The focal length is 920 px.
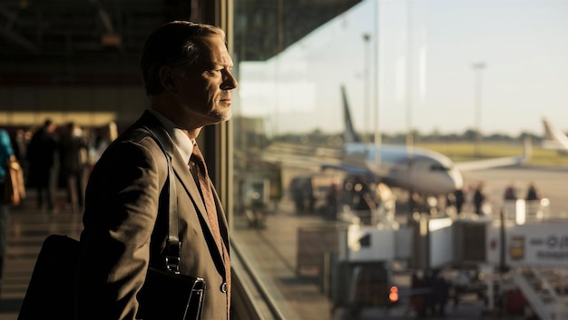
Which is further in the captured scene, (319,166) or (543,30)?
(543,30)

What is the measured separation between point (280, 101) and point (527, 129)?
2624 centimetres

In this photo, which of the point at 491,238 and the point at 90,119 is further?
the point at 90,119

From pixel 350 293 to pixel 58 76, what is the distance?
11.7 meters

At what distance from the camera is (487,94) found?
4359cm

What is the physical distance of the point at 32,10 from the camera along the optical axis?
2219 cm

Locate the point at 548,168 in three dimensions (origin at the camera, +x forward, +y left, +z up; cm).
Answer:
(3534, -1019, -33)

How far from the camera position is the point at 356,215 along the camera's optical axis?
27.7 m

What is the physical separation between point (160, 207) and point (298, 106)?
14235 millimetres

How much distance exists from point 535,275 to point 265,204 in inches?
446

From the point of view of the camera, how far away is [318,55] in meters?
17.8

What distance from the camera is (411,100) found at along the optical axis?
42.6 metres

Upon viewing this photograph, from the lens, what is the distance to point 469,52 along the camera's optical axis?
44312 mm

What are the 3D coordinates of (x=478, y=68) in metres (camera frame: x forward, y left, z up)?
(44.09, -9.35, 4.38)

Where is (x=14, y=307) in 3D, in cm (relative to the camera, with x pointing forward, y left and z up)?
(597, 176, -96)

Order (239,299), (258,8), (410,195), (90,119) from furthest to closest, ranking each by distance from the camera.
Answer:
(410,195)
(90,119)
(258,8)
(239,299)

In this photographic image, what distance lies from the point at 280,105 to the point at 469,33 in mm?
31479

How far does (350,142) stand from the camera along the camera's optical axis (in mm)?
43281

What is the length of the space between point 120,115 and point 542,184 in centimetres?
1622

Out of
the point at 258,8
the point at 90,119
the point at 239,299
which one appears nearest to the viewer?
the point at 239,299

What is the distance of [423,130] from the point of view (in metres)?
46.7

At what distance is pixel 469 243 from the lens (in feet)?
78.3

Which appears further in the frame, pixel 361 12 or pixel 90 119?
pixel 90 119
